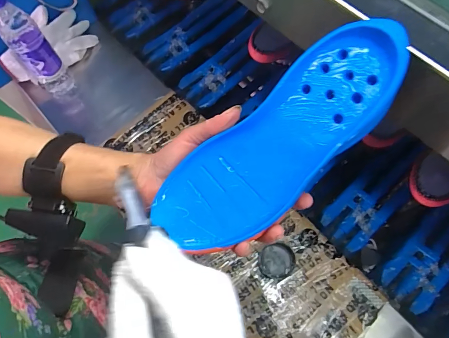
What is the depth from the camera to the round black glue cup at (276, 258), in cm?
56.2
